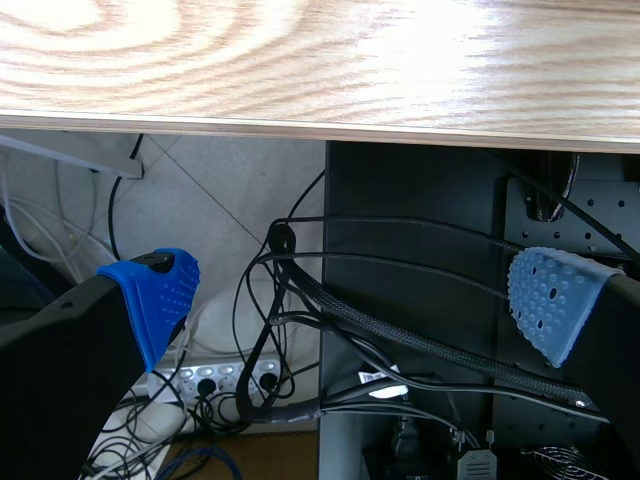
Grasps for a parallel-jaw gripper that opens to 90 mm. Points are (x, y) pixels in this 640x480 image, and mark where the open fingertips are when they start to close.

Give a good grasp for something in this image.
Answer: [[428, 396], [441, 350]]

